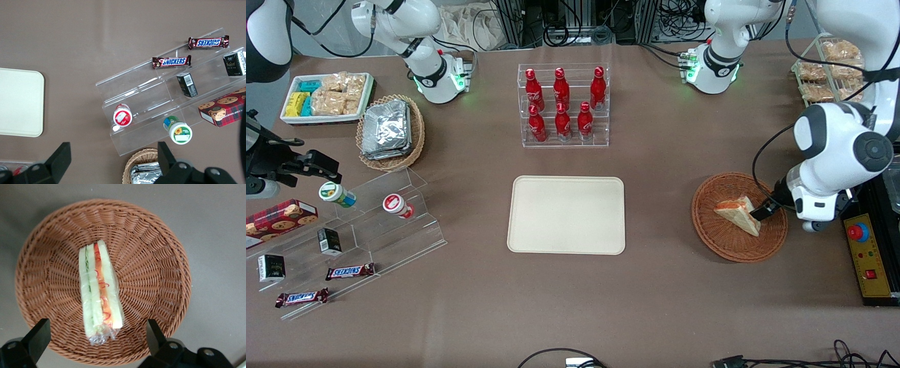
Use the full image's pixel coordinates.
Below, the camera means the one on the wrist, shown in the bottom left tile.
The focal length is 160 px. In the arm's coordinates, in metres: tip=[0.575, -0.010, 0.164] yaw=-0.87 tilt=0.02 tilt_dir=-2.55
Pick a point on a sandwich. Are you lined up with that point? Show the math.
Sandwich: at (99, 292)
Going straight down, the gripper lands at: (102, 300)
Gap right in the picture ≈ -0.005 m
Gap up in the picture ≈ 0.008 m
Picture right, in the arm's axes = (cos(yaw), sin(yaw)) = (cos(-0.87), sin(-0.87)) = (0.645, -0.764)
Picture up, in the arm's axes = (-sin(yaw), cos(yaw)) = (0.764, 0.645)
Move = gap right × picture right + gap up × picture up = -0.005 × (0.645, -0.764) + 0.008 × (0.764, 0.645) = (0.003, 0.009) m
Goal = tip + move = (0.575, -0.010) + (0.003, 0.009) = (0.578, -0.001) m
Distance to move = √(0.003² + 0.009²) = 0.009 m
Lined up (within 0.02 m)? 0.009 < 0.02, so yes
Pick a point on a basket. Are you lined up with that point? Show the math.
Basket: at (153, 262)
Going straight down, the gripper lands at: (102, 300)
Gap right in the picture ≈ 0.090 m
Gap up in the picture ≈ 0.034 m
Picture right, in the arm's axes = (cos(yaw), sin(yaw)) = (cos(-0.87), sin(-0.87)) = (0.645, -0.764)
Picture up, in the arm's axes = (-sin(yaw), cos(yaw)) = (0.764, 0.645)
Move = gap right × picture right + gap up × picture up = 0.090 × (0.645, -0.764) + 0.034 × (0.764, 0.645) = (0.084, -0.047) m
Goal = tip + move = (0.575, -0.010) + (0.084, -0.047) = (0.659, -0.057) m
Distance to move = √(0.084² + (-0.047)²) = 0.096 m
Lined up (within 0.02 m)? 0.096 ≥ 0.02, so no
